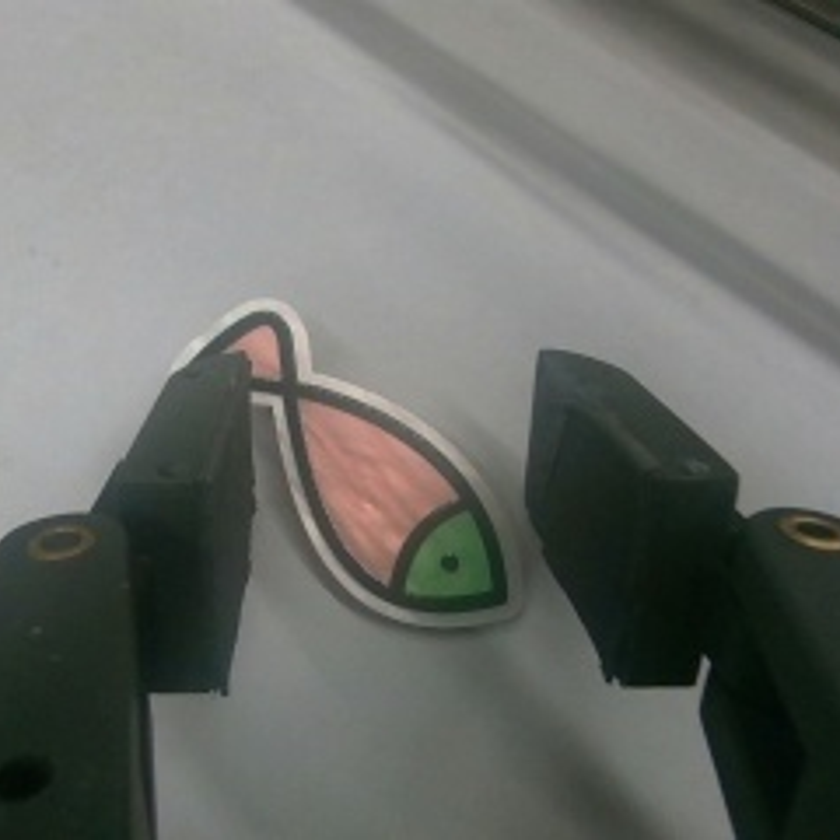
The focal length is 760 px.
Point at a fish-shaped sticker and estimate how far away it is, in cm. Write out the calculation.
Position in the image: (369, 488)
Opposite edges: (238, 305), (476, 625)
Size in pixels = sqrt((476 - 238)**2 + (625 - 305)**2) = 399 px
Physical size ~ 6.1 cm
Depth = focal length * physical size / size in pixels = 760 * 6.1 / 399 = 11.6 cm
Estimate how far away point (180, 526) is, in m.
0.070
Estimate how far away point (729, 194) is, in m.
0.140
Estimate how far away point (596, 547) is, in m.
0.078
